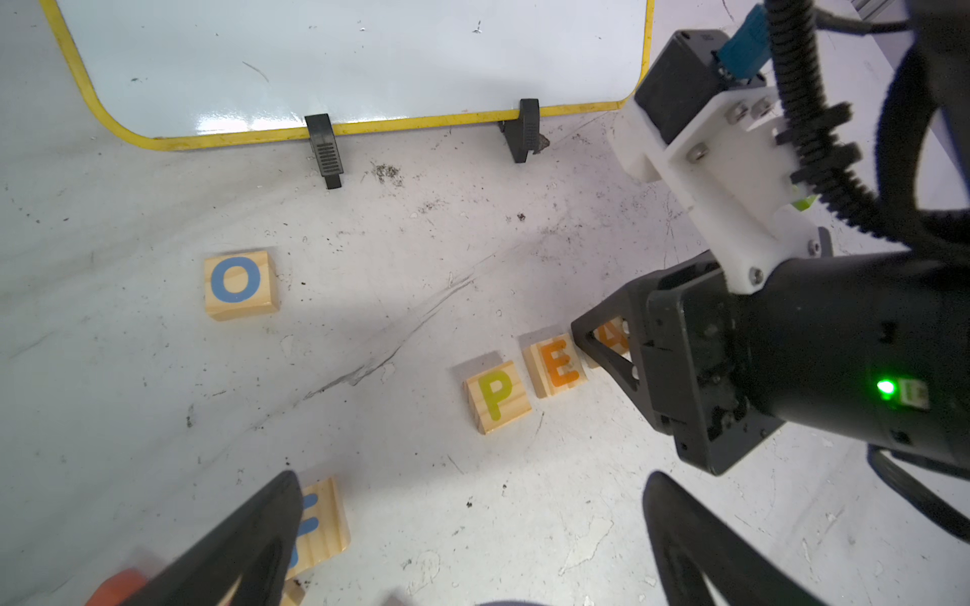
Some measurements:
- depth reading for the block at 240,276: 17.9 cm
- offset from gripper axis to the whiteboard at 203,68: 14.5 cm to the left and 10.9 cm up
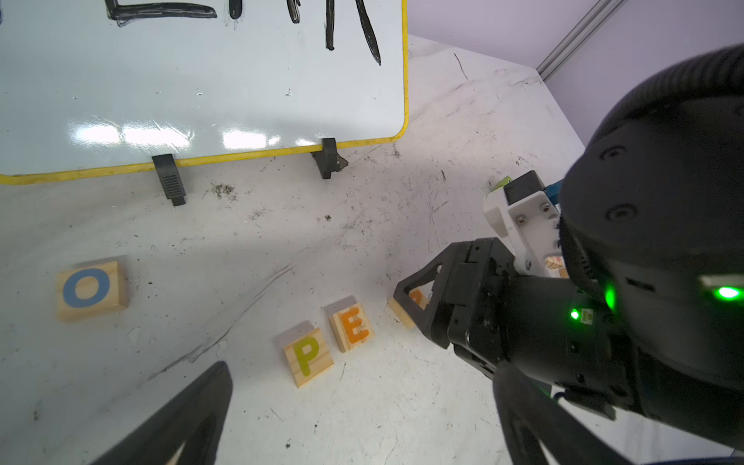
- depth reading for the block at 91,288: 17.0 cm
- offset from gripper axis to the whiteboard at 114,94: 17.9 cm to the left and 8.5 cm up
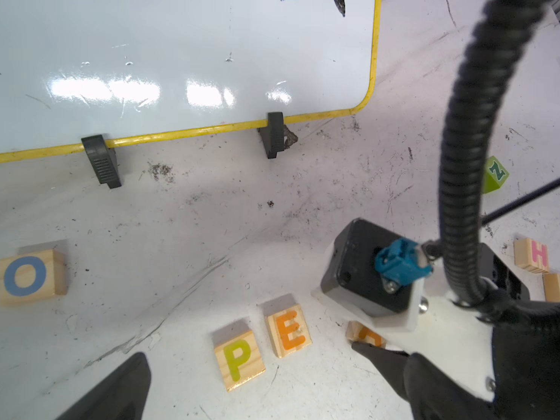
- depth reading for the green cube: 29.9 cm
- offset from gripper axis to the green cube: 25.4 cm to the right and 0.2 cm up
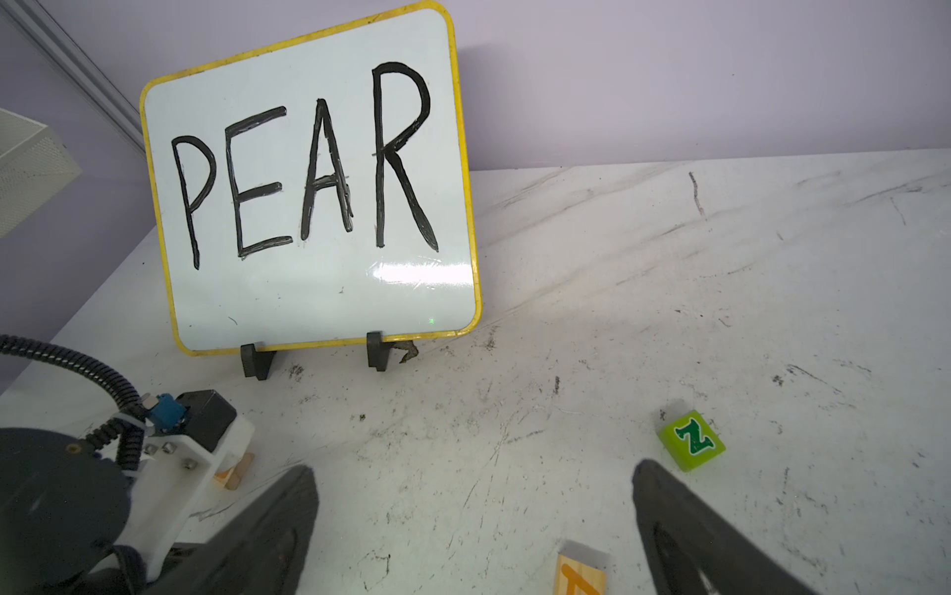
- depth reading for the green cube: 23.9 cm
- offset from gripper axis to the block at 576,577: 6.8 cm to the right and 16.1 cm down
